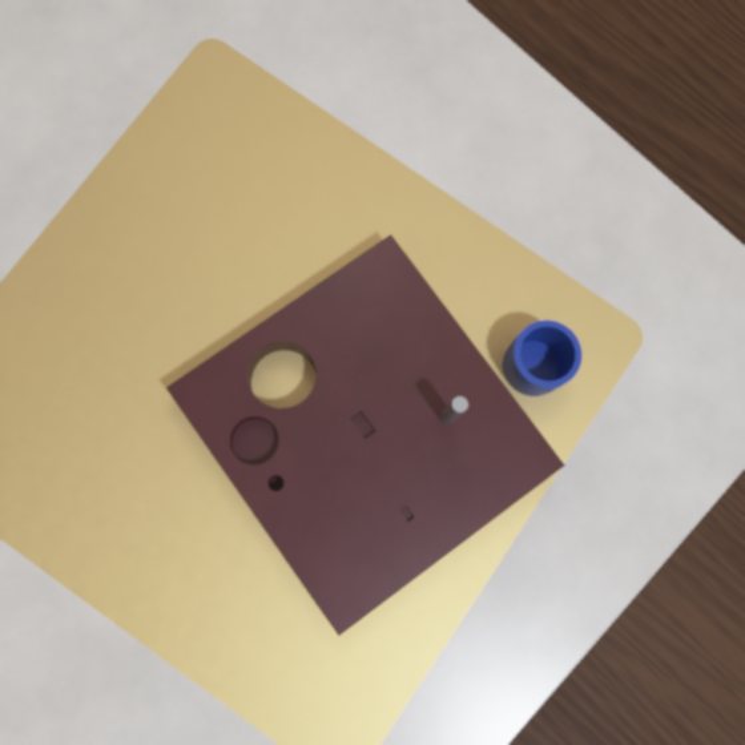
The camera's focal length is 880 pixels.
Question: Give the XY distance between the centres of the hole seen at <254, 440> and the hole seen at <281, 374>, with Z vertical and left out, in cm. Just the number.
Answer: 5.1

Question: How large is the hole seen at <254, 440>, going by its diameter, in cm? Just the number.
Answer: 3.4

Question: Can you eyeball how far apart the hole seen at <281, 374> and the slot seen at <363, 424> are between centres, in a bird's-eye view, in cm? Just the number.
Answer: 6.8

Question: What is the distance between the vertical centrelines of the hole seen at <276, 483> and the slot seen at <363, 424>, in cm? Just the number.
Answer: 7.3

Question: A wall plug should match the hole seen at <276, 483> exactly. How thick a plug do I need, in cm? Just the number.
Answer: 1.1

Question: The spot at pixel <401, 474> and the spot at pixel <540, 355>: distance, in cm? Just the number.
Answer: 14.7

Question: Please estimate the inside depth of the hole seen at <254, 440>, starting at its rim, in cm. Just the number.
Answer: 1.5

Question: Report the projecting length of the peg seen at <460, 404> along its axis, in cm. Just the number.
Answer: 6.6

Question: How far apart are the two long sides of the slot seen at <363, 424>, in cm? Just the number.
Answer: 1.0

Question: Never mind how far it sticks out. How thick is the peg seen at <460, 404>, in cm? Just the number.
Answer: 1.0

